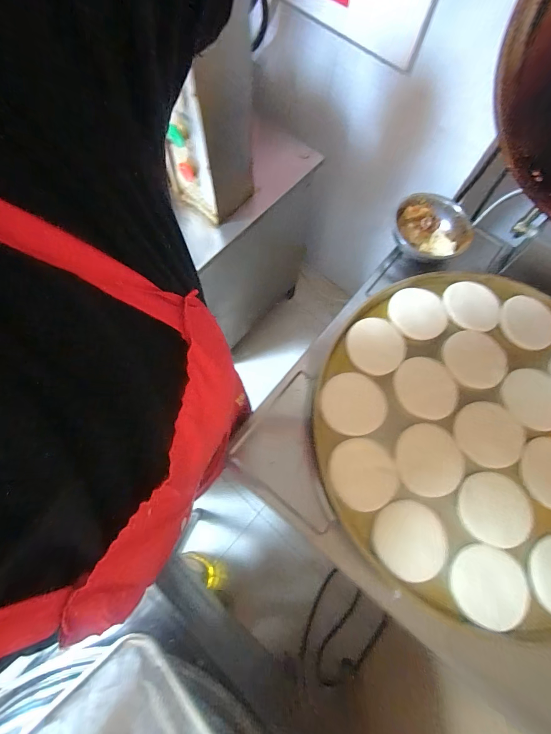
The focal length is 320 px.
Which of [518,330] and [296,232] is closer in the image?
[518,330]

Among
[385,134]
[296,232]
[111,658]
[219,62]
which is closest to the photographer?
[111,658]

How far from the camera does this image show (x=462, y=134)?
2.679 ft

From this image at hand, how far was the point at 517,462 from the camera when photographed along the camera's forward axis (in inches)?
24.02

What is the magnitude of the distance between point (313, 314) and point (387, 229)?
0.482m

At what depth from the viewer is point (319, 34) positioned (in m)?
0.828

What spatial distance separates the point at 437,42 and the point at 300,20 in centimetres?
36.8

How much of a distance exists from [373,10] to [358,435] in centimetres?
95.3

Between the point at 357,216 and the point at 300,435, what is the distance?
3.156 feet

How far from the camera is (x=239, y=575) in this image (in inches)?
43.78

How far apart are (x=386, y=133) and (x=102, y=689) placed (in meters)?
1.361

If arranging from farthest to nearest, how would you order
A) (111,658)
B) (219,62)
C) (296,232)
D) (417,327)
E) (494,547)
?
1. (296,232)
2. (219,62)
3. (417,327)
4. (494,547)
5. (111,658)

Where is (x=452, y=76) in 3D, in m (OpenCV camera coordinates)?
(0.415, -0.679, 0.740)

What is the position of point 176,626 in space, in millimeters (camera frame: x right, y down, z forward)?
(-174, 456, 555)

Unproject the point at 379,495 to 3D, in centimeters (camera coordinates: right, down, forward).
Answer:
(18.5, 23.0, 56.5)

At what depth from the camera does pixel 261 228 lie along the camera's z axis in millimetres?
1423

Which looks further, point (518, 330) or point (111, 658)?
point (518, 330)

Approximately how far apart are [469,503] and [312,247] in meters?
1.159

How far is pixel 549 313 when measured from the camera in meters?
0.703

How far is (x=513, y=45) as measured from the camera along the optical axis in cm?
41.9

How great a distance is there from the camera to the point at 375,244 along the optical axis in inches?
49.69

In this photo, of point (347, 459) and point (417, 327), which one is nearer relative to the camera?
point (347, 459)

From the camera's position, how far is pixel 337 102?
95.7 cm
